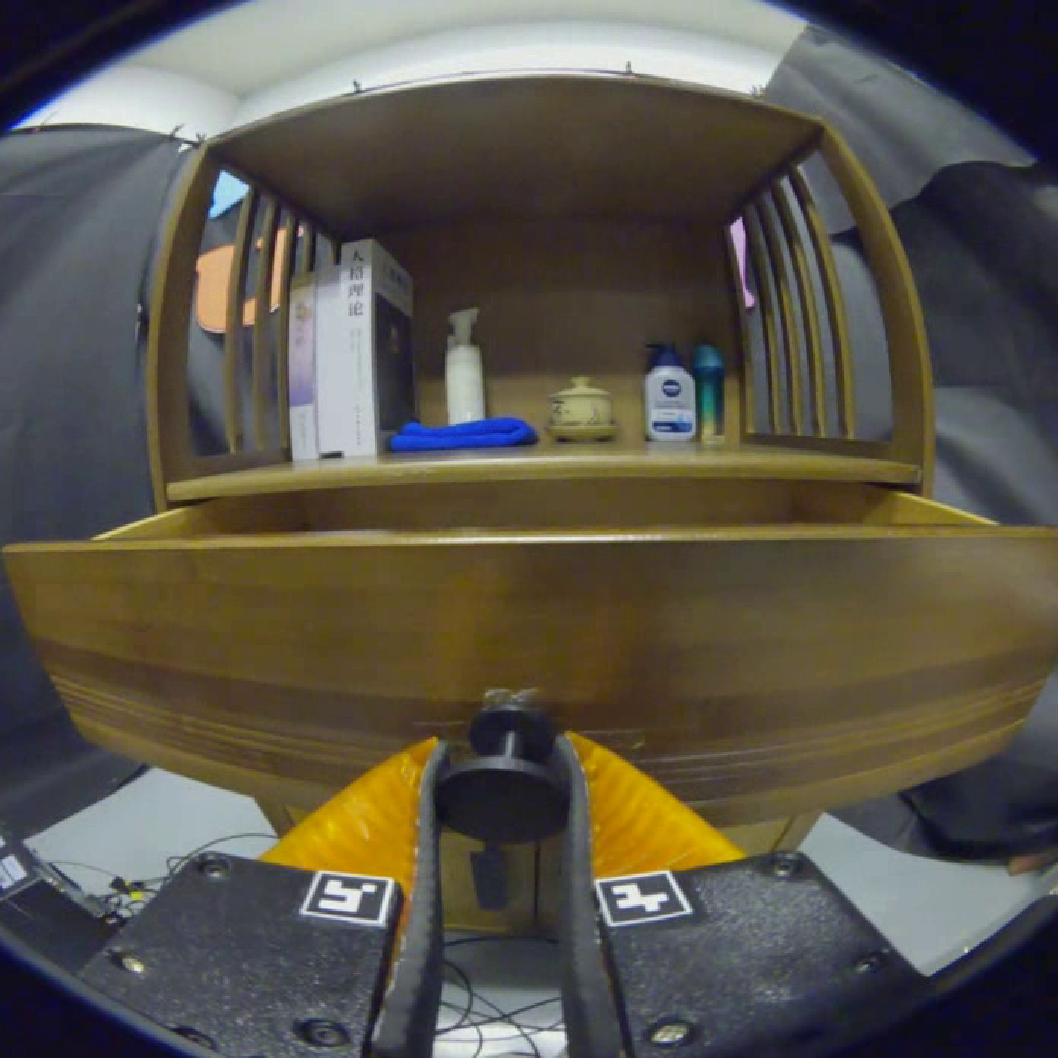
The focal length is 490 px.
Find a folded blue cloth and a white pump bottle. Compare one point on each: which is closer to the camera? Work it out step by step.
Folded blue cloth: pixel (462, 435), depth ≈ 46.2 cm
White pump bottle: pixel (465, 365), depth ≈ 53.0 cm
Compare the depths: 46.2 < 53.0
Answer: folded blue cloth
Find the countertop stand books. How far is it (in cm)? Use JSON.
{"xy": [354, 350], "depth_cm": 42.5}
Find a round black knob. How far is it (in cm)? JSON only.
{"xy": [503, 783], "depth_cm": 10.8}
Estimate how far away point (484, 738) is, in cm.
13.1
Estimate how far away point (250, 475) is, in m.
0.316
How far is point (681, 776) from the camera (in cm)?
14.9
